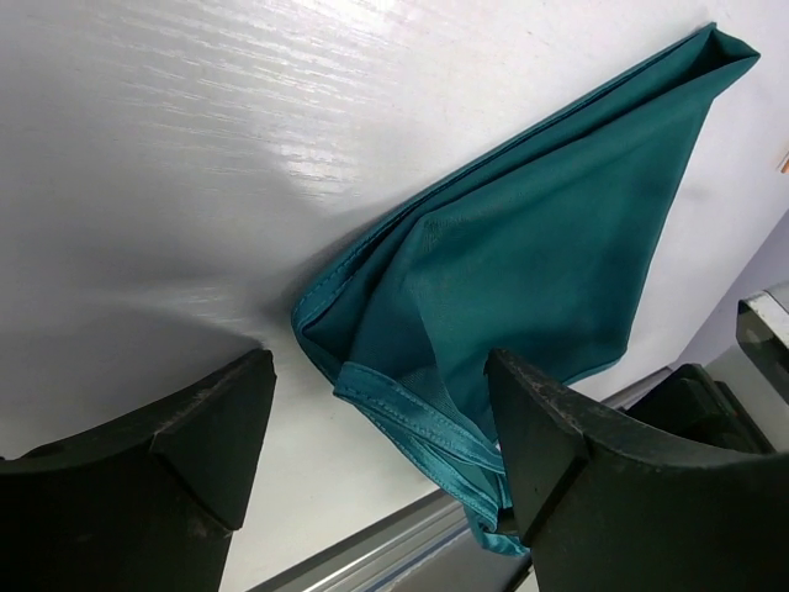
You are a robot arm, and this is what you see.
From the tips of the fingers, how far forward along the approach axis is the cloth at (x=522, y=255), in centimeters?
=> 6.7 cm
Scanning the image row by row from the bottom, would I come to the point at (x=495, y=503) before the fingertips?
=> Yes
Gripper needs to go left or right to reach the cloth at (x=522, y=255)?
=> Right
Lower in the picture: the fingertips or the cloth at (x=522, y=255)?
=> The fingertips
